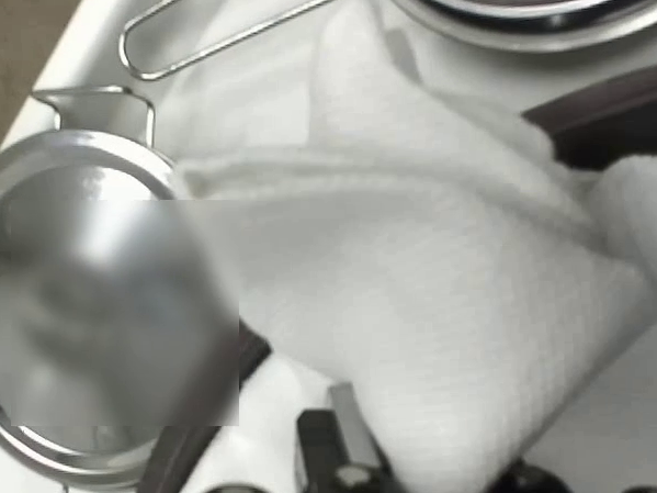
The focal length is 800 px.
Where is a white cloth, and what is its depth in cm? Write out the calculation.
Position in the image: (437, 269)
Endpoints: (316, 56), (608, 362)
Size in the image = sqrt((608 - 316)^2 + (362 - 56)^2) = 423 px
Actual size ≈ 7.6 cm
Distance from the camera = focal length * actual size / size in the image = 800 * 7.6 / 423 = 14.4 cm
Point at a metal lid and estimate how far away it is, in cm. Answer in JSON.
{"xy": [76, 299], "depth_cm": 22.8}
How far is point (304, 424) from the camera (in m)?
0.148
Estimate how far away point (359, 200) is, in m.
0.138
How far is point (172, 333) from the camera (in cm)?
21.7
